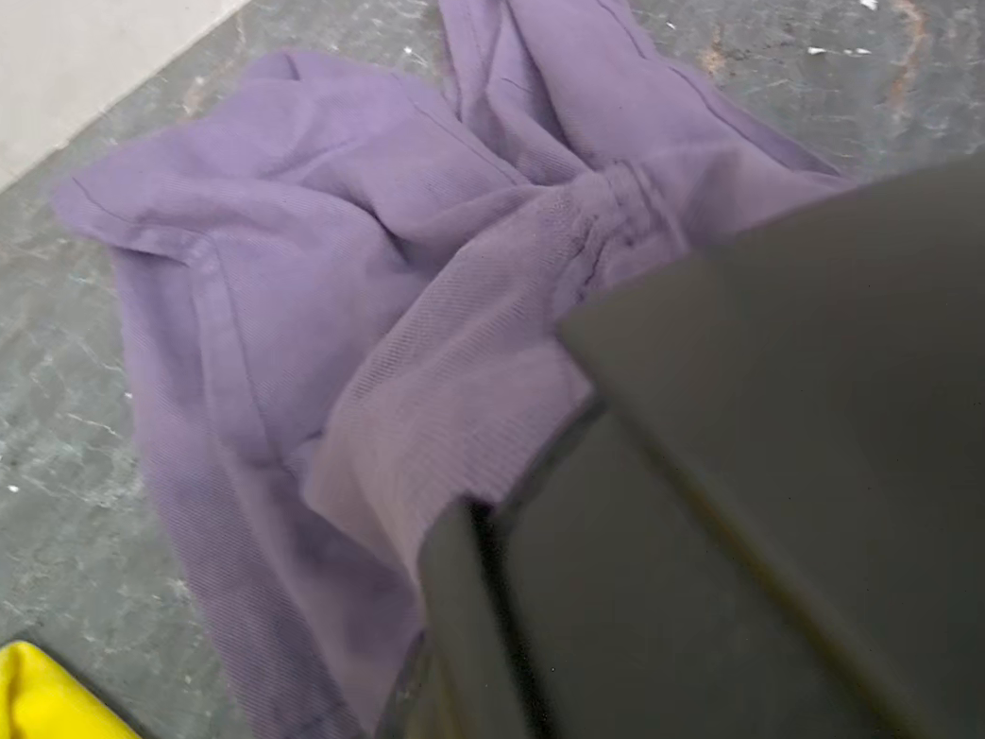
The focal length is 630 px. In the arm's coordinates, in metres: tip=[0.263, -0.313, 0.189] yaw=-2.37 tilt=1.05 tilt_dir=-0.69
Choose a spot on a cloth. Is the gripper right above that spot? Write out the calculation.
Cloth: at (358, 238)
Spot straight below the gripper: (583, 721)
Gap right in the picture ≈ -0.095 m
Gap up in the picture ≈ 0.195 m
Picture right, in the arm's axes = (cos(yaw), sin(yaw)) = (cos(-2.37), sin(-2.37)) = (-0.717, -0.697)
Picture up, in the arm's axes = (-sin(yaw), cos(yaw)) = (0.697, -0.717)
Move = gap right * picture right + gap up * picture up = -0.095 * (-0.717, -0.697) + 0.195 * (0.697, -0.717) = (0.204, -0.074) m
New position = tip + move = (0.263, -0.313) + (0.204, -0.074) = (0.467, -0.387) m
Distance to move = sqrt(0.204^2 + (-0.074)^2) = 0.217 m
Lined up (within 0.02 m)? 0.217 >= 0.02, so no
